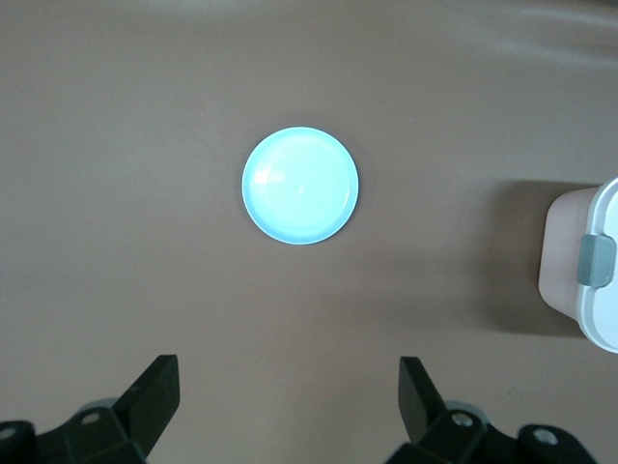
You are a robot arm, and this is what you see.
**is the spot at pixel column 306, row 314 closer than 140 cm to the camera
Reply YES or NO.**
YES.

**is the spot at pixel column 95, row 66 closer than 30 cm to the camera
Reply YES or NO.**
NO.

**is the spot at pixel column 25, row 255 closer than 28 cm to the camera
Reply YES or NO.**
NO.

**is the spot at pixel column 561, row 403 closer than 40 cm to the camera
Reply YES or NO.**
NO.

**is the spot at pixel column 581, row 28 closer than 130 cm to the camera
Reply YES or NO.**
YES.

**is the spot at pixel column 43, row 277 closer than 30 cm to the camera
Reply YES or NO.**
NO.

